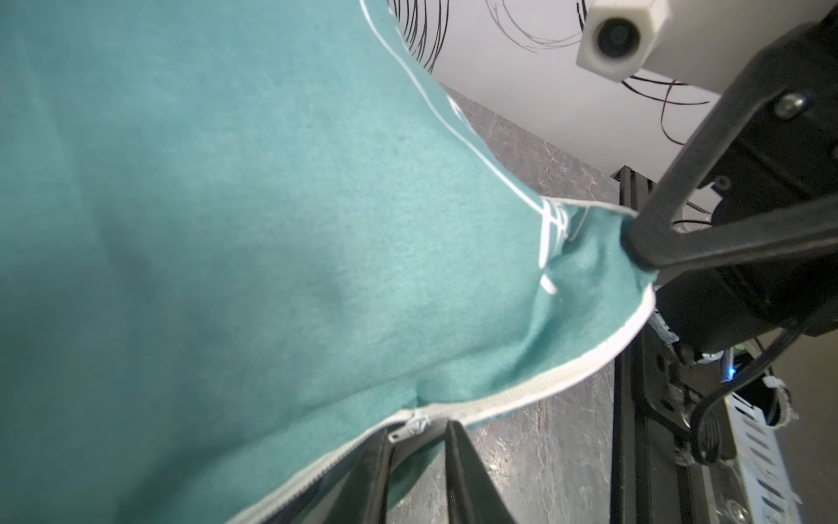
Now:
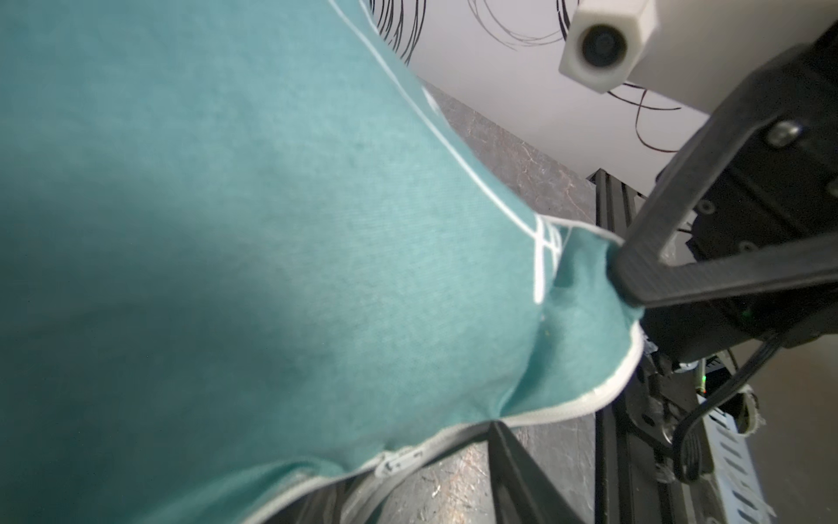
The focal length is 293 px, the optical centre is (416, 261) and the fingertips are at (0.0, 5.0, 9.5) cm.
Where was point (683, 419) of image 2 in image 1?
[701, 402]
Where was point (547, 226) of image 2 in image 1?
[554, 206]
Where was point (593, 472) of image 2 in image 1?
[610, 450]
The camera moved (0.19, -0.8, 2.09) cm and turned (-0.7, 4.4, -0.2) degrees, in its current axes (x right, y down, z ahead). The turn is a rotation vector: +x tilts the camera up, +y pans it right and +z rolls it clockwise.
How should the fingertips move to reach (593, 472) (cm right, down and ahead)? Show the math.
Match in image 1: (610, 450)
Lens distortion: small
With the camera's turn undone = (610, 450) rotated by (0.7, -4.4, 0.2) degrees = (577, 437)
Disparity in y = 437 - 472 = -35 px
Pixels from centre = 437 - 261 = 176 px
Depth = (focal length * move down - pixels from centre * move ahead) / disparity = (293 * (-0.8) - 176 * 2.09) / (-35) = (-234.4 - 367.84) / (-35) = -602.24 / (-35) = 17.2 cm
Right of the camera: about 10.4 cm
Down from the camera: about 11.6 cm
Offset = (right, down, depth) - fingertips = (10.4, 11.6, 17.2) - (0.0, 5.0, 9.5) = (10.4, 6.6, 7.7) cm
Would closing now pinch that exact spot? no
